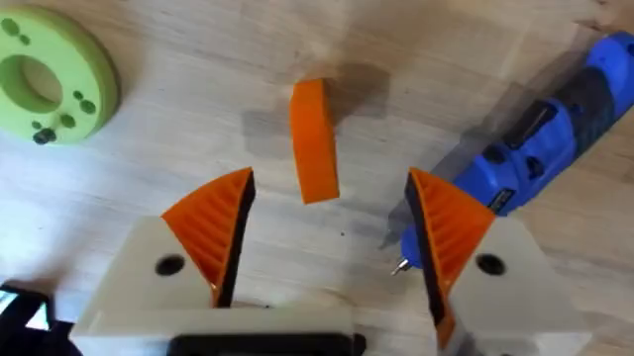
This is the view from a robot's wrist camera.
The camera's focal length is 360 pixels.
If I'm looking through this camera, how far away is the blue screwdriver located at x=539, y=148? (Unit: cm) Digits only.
23.5
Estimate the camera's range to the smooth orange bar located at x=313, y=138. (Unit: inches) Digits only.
7.7
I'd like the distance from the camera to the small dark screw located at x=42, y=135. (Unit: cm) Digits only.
23.5
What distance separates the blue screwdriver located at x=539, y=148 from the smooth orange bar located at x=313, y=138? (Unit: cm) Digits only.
15.1
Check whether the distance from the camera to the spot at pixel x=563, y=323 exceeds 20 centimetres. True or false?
False.
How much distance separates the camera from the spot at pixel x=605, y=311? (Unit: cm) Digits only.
37.0
